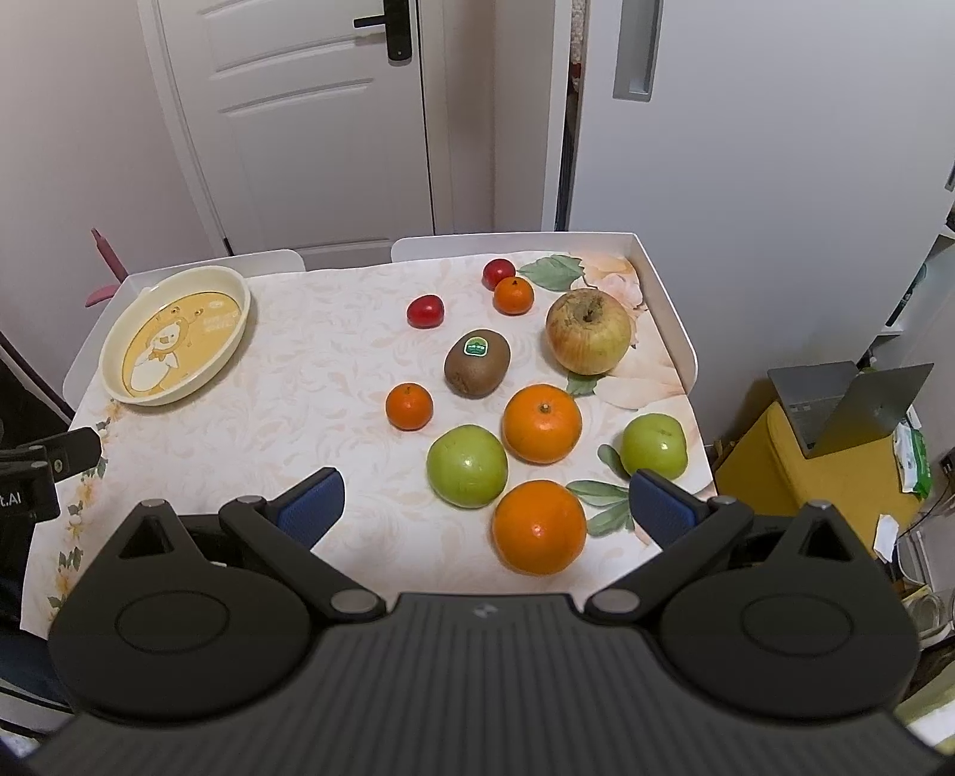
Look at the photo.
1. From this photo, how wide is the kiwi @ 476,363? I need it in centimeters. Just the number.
4.9
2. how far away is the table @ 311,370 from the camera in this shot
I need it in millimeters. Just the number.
391
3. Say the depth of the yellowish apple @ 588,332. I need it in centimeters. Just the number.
34.6
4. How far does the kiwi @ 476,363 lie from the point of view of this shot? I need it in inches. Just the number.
13.9
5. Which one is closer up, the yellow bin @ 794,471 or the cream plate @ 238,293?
cream plate
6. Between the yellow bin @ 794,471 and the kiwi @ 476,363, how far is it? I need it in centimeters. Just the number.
69.0
